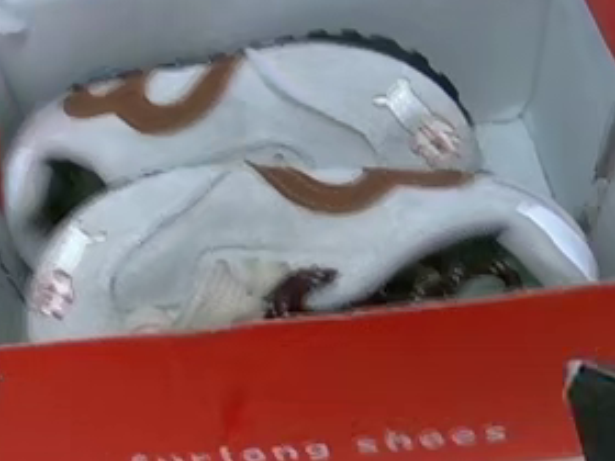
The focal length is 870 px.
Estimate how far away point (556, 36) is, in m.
0.280
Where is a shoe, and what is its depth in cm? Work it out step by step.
Location: (189, 249)
Edges: (37, 268), (553, 205)
Size in the image = √((553 - 37)² + (268 - 205)²) = 520 px
Physical size ≈ 14.2 cm
Distance = focal length · physical size / size in the image = 870 · 14.2 / 520 = 23.8 cm
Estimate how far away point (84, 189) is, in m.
0.280
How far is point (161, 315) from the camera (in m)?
0.239
